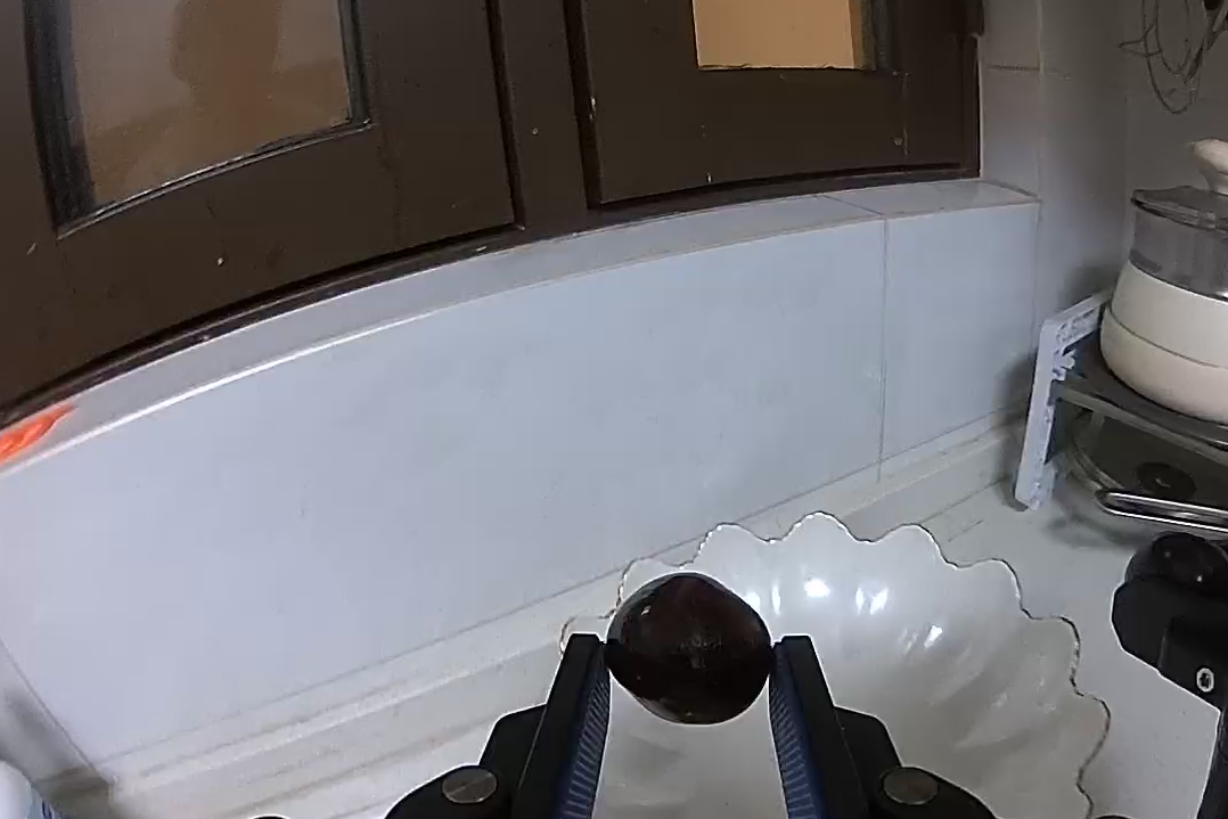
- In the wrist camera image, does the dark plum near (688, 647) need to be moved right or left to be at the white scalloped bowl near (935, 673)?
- right
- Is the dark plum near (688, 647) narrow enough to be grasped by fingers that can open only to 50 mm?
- yes
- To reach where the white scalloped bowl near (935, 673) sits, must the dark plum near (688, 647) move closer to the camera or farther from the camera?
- farther
